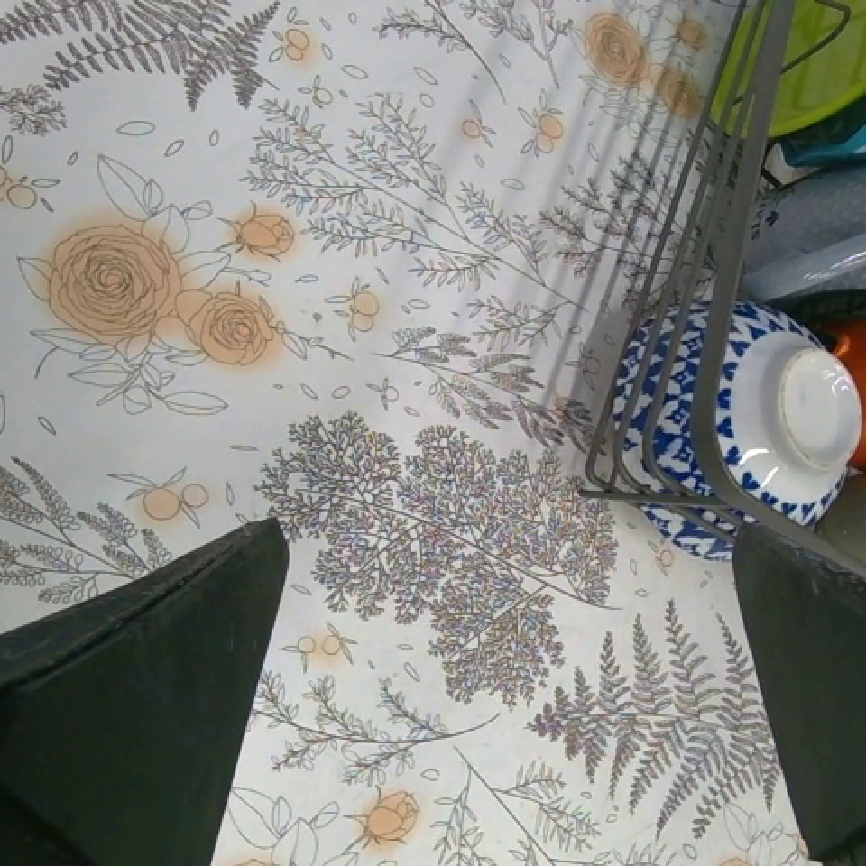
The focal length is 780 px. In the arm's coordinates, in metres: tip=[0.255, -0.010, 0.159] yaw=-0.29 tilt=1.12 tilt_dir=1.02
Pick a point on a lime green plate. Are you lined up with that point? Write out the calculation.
Lime green plate: pixel (821, 82)
Where the gripper would land, going straight down: (309, 557)
Error right in the image ≈ 0.185 m
Error up in the image ≈ 0.201 m
Image right, in the arm's axes = (cos(yaw), sin(yaw)) = (cos(-0.29), sin(-0.29)) = (0.958, -0.286)
Image up, in the arm's axes = (-sin(yaw), cos(yaw)) = (0.286, 0.958)
Move = error right * image right + error up * image up = 0.185 * (0.958, -0.286) + 0.201 * (0.286, 0.958) = (0.235, 0.140) m
Target = tip + move = (0.255, -0.010) + (0.235, 0.140) = (0.490, 0.130) m
Length of the move = sqrt(0.235^2 + 0.140^2) = 0.274 m
Lined up (within 0.02 m)? 0.274 >= 0.02, so no
